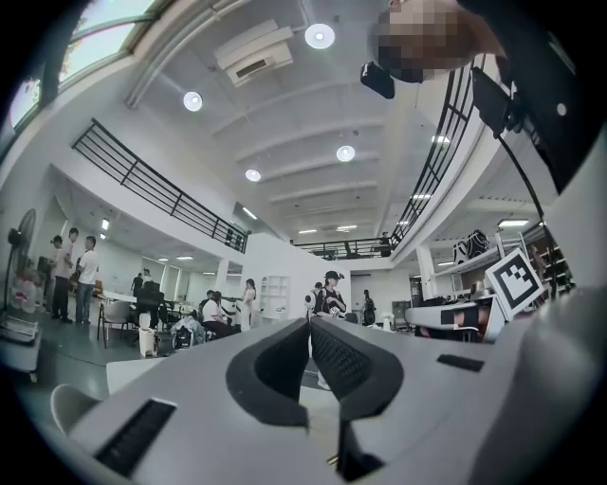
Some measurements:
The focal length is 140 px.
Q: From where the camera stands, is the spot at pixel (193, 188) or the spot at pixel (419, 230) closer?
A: the spot at pixel (419, 230)
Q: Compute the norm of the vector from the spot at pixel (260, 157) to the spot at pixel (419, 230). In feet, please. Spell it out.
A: eighteen feet
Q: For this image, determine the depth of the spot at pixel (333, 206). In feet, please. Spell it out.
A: twenty-three feet
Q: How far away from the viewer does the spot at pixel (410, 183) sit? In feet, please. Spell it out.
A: fifteen feet
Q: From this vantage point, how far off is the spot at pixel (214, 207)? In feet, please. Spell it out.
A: fourteen feet
